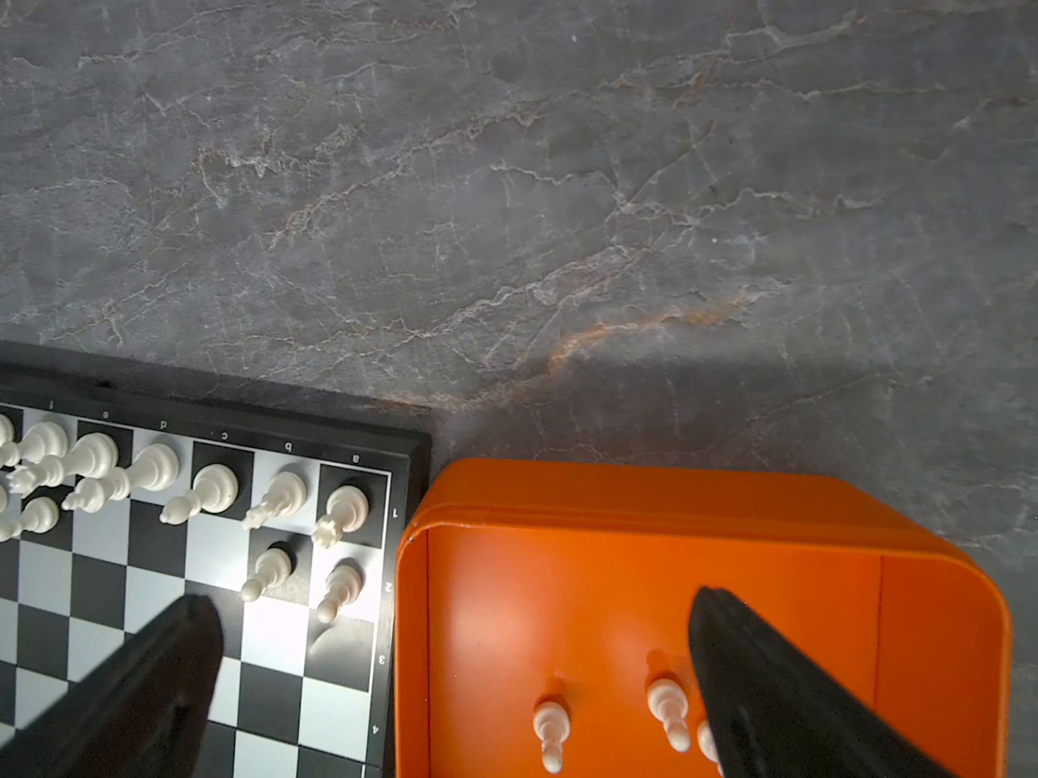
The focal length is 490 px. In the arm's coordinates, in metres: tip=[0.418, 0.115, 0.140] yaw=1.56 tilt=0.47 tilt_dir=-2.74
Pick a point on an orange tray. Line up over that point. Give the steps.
Orange tray: at (946, 584)
Spot straight below the gripper: (504, 444)
Offset right in the picture: about 0.146 m
Offset up in the picture: about -0.027 m
Picture right, in the arm's axes = (cos(yaw), sin(yaw)) = (cos(1.56), sin(1.56)) = (0.011, 1.000)
Picture up, in the arm's axes = (-sin(yaw), cos(yaw)) = (-1.000, 0.011)
Move = offset right * picture right + offset up * picture up = 0.146 * (0.011, 1.000) + (-0.027) * (-1.000, 0.011) = (0.029, 0.146) m
New position = tip + move = (0.418, 0.115) + (0.029, 0.146) = (0.447, 0.261) m
Length of the move = sqrt(0.029^2 + 0.146^2) = 0.149 m
Lined up before moving (within 0.02 m)? 0.149 >= 0.02, so no
